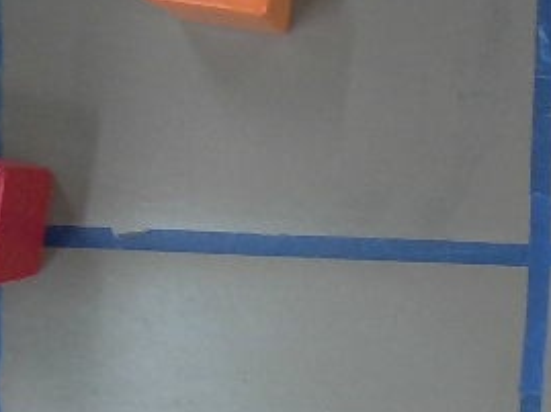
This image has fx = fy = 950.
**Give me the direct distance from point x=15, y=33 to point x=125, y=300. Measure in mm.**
Approx. 126 mm.

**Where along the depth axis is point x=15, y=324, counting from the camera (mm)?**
Approx. 449 mm.

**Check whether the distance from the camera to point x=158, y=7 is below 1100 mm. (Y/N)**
Y.

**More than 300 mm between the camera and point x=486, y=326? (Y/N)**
Y.

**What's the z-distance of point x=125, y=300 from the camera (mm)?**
Approx. 439 mm.

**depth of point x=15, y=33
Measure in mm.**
Approx. 445 mm.

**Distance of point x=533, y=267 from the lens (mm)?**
Approx. 407 mm.

